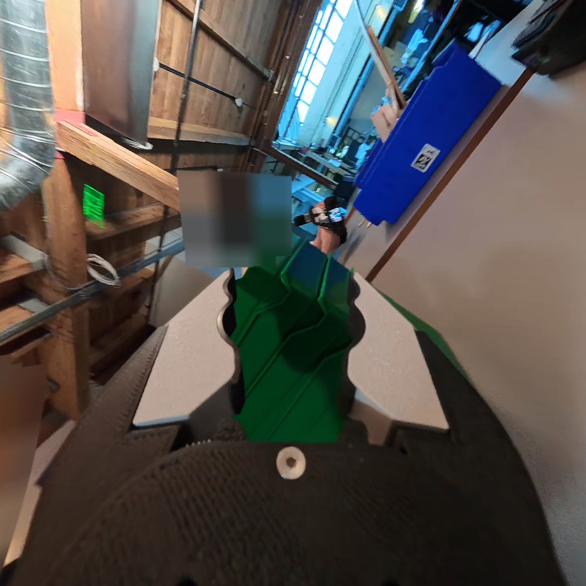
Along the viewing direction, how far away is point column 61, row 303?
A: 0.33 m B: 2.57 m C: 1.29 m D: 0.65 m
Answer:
B: 2.57 m
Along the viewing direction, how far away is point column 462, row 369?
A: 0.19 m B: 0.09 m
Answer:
A: 0.19 m
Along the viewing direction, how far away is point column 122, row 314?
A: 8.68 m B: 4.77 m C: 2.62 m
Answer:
B: 4.77 m
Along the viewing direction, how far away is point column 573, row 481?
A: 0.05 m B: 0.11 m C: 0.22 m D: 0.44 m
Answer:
B: 0.11 m
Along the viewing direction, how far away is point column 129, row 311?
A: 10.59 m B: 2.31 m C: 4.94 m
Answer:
C: 4.94 m
